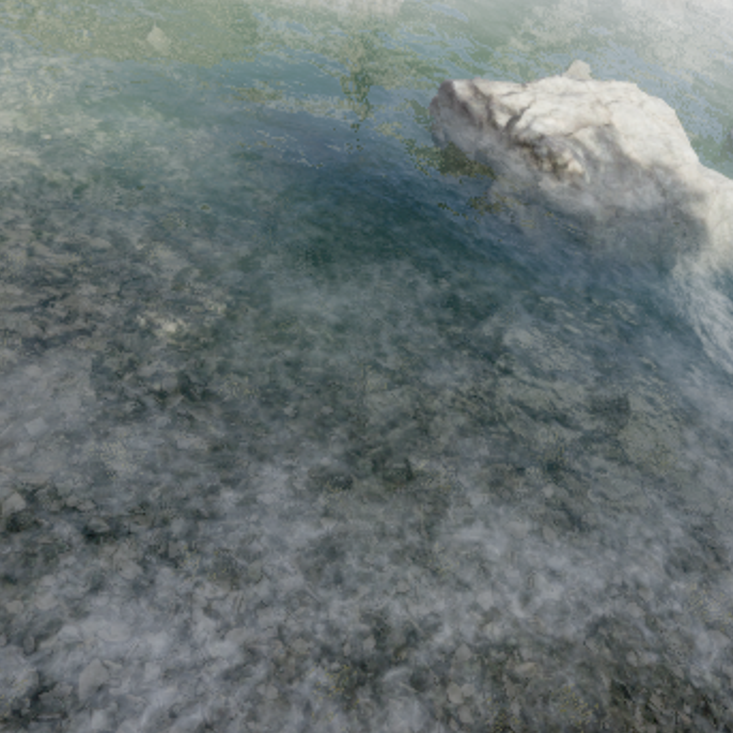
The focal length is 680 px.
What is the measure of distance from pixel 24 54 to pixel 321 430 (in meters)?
8.27

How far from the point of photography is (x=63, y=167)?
9.75 metres

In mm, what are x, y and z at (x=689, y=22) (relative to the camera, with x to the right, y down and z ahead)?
(11484, -12239, 21949)

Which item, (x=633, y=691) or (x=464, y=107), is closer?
(x=633, y=691)

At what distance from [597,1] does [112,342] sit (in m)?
19.8

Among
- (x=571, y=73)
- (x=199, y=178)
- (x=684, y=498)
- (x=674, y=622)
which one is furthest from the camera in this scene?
(x=571, y=73)

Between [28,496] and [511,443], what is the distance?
5074mm

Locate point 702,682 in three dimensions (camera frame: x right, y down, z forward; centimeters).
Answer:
(320, 295, 652)

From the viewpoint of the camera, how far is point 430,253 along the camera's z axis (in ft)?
35.0

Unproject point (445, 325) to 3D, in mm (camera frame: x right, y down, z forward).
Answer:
(1156, -611, 9590)

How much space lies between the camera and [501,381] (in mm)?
9135

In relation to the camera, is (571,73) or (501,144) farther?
(571,73)

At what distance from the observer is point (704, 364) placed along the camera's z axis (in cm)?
1067

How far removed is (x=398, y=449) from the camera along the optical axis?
7921mm

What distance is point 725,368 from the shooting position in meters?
10.7

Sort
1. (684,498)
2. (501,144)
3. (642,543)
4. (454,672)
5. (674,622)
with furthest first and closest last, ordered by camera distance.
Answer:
(501,144)
(684,498)
(642,543)
(674,622)
(454,672)

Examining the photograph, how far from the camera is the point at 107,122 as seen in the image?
10.7m

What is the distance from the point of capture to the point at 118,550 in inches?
252

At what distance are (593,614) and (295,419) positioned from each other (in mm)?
3681

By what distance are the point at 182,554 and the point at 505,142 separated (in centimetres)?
841

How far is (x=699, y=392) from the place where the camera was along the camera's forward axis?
10.1m

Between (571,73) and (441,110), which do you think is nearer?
(441,110)

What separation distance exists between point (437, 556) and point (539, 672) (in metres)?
1.38
